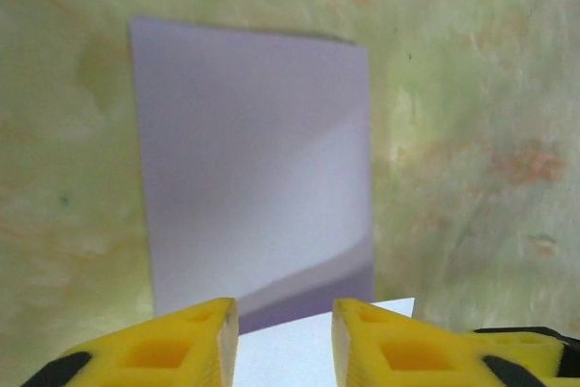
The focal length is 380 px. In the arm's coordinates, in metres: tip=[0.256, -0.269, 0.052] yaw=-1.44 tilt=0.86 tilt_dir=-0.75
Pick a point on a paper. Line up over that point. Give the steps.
Paper: at (253, 120)
Where the gripper would land: (208, 264)
Error right in the picture ≈ 0.018 m
Error up in the picture ≈ 0.049 m
Picture right, in the arm's axes = (cos(yaw), sin(yaw)) = (cos(-1.44), sin(-1.44)) = (0.130, -0.991)
Picture up, in the arm's axes = (-sin(yaw), cos(yaw)) = (0.991, 0.130)
Move = error right × picture right + error up × picture up = 0.018 × (0.130, -0.991) + 0.049 × (0.991, 0.130) = (0.051, -0.011) m
Goal = tip + move = (0.256, -0.269) + (0.051, -0.011) = (0.307, -0.280) m
Length of the move = √(0.051² + (-0.011)²) = 0.052 m
Lined up already (within 0.02 m)? 0.052 ≥ 0.02, so no
